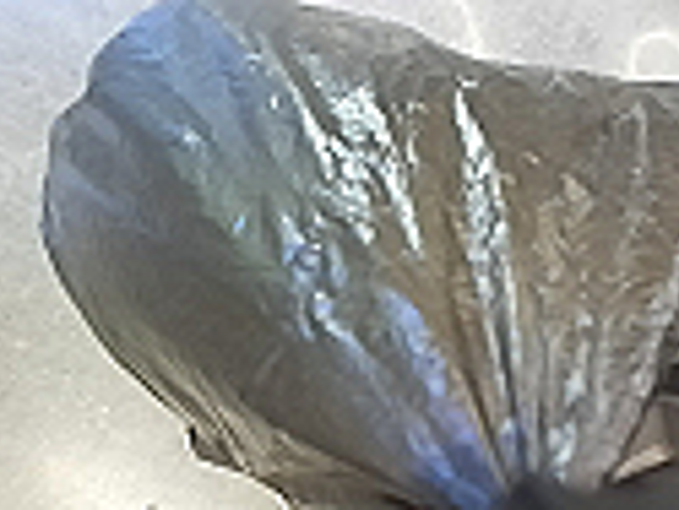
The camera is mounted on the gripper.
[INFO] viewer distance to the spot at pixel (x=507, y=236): 12.5cm
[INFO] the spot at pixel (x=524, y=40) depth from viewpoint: 88.7cm
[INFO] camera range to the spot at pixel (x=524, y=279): 12.2cm
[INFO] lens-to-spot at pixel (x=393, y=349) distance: 11.9cm
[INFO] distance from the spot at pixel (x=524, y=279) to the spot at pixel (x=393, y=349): 3.8cm
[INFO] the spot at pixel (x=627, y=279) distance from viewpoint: 12.6cm
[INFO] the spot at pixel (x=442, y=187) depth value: 13.1cm
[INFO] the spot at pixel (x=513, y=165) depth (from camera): 13.5cm
